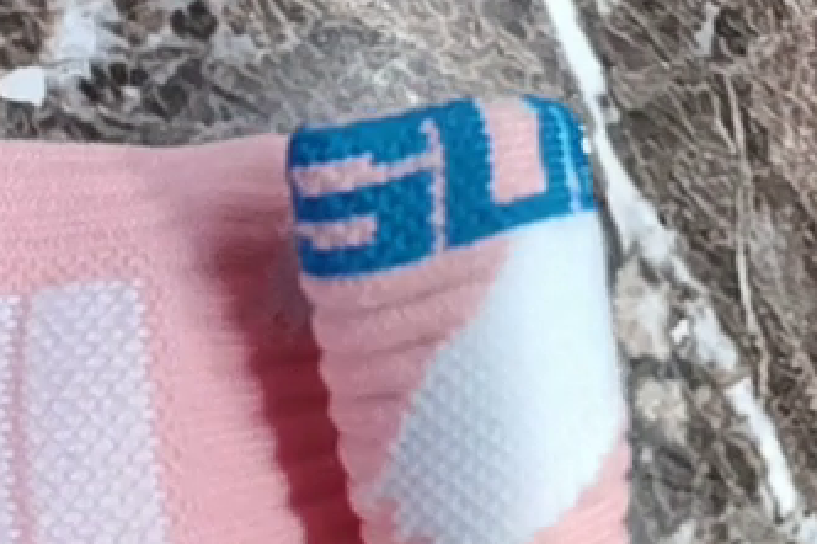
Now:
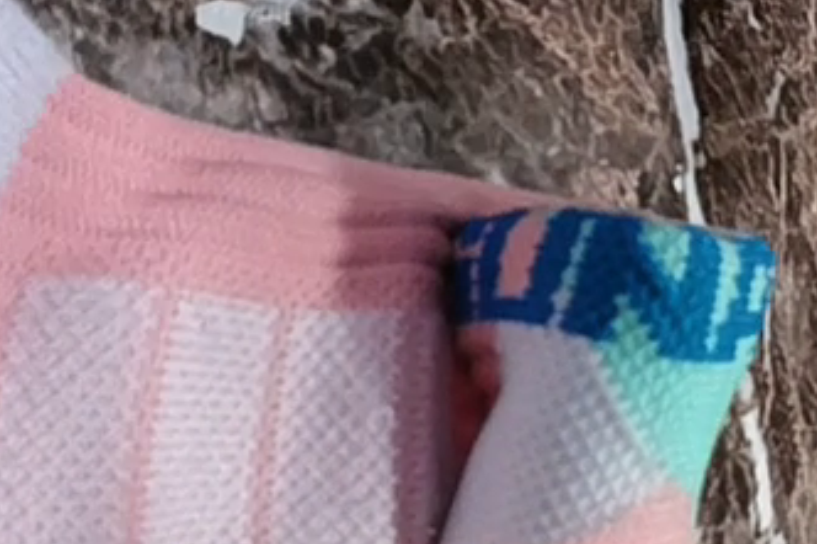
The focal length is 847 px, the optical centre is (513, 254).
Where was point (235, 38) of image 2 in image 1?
[37, 100]
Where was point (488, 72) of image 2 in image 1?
[315, 73]
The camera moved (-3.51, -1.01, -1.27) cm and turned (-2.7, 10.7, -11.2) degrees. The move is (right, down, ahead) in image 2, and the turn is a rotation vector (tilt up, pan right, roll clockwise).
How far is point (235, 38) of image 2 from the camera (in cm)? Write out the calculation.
In image 1: (37, 100)
Lens distortion: too large to triangulate
Estimated depth: about 8.7 cm
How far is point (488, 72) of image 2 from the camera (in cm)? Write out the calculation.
In image 1: (315, 73)
Lens distortion: small
Corrected for the turn = (315, 73) rotated by (2.7, -10.7, 11.2) degrees = (183, -35)
Shift in x = 183 - 488 = -305 px
Pixels from centre = 183 - 513 = -330 px
Depth = (focal length * move right - pixels from centre * move ahead) / shift = (847 * (-3.51) - (-330) * (-1.27)) / (-305) = (-2972.97 - 419.1) / (-305) = -3392.07 / (-305) = 11.1 cm
